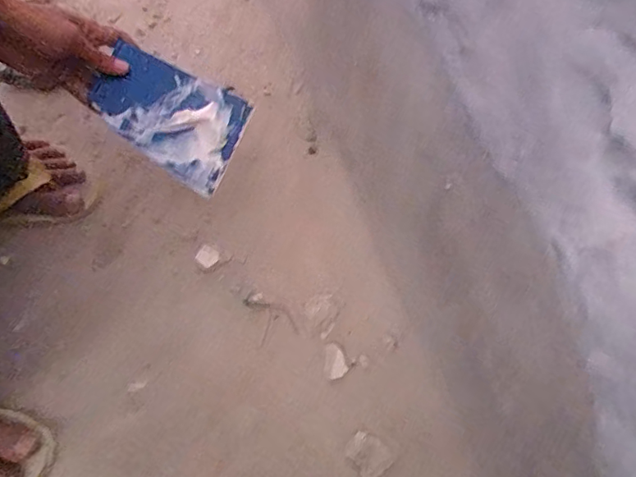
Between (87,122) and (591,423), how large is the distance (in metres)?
0.59

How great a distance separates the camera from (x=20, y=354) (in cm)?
49.3

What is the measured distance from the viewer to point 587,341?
0.29 meters

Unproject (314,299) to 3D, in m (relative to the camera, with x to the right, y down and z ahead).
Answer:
(-0.004, 0.066, 0.545)

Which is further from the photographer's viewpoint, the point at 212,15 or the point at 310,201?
the point at 212,15

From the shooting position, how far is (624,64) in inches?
8.45

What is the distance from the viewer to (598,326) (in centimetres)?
27.6

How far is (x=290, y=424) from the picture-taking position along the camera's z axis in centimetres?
50.5

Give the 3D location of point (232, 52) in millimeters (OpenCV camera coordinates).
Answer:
(-116, -253, 670)

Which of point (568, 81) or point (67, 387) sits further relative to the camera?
point (67, 387)

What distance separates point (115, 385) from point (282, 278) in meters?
0.20

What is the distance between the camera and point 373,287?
54.7cm

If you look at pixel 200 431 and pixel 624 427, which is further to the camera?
pixel 200 431

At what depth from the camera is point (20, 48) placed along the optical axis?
45.1cm

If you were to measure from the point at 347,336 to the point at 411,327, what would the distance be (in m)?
0.07

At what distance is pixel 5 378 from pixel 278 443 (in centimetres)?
27.3

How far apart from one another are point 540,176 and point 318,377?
12.71 inches

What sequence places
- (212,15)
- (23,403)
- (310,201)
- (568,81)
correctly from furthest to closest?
(212,15) → (310,201) → (23,403) → (568,81)

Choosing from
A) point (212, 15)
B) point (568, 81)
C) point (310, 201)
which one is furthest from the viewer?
point (212, 15)

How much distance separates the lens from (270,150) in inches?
24.57

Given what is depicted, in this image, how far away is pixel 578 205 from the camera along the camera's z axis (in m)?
0.26

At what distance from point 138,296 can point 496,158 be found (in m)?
0.40

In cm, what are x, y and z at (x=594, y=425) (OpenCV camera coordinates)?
(16.5, 11.2, 30.2)
